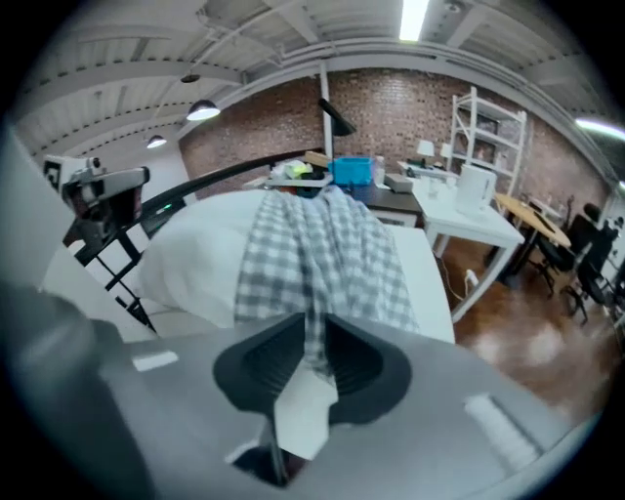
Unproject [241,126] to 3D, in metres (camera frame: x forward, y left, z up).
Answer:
(2.794, 1.744, 2.808)

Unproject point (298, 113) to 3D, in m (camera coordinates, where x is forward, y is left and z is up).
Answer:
(2.298, 0.303, 2.491)

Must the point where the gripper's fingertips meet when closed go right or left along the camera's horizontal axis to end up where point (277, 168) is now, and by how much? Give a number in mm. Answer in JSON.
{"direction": "left", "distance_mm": 210}

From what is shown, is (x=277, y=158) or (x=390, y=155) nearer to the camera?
(x=277, y=158)

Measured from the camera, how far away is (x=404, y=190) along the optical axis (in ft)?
2.584

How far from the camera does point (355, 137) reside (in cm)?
222.3

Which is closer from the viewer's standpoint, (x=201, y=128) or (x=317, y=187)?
(x=317, y=187)

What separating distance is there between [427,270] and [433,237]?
14.80 inches

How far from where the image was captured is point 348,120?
6.885 ft

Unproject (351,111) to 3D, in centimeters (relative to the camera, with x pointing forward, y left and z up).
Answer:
(199.3, -63.5, 224.8)

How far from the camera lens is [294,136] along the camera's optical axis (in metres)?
2.595

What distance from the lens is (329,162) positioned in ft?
3.236

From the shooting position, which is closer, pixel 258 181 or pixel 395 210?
pixel 395 210

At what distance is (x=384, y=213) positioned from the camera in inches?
27.06

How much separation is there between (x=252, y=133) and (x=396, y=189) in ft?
11.796

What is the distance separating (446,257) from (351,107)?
269.1 centimetres

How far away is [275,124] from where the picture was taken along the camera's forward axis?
8.390 ft

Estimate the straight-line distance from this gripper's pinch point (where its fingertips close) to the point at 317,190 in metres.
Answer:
0.754

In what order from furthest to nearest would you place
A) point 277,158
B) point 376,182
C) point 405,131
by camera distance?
point 405,131 > point 277,158 > point 376,182

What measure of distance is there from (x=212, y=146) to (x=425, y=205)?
5.280 metres

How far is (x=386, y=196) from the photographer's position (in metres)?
0.756

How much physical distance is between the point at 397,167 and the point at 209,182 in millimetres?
2754

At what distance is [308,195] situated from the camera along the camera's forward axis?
0.814m

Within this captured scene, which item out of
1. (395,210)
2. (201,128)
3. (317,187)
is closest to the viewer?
(395,210)

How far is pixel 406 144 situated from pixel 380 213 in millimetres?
2313

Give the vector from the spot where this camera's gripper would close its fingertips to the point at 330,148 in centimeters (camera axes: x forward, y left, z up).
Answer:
(228.6, -30.5, 174.9)
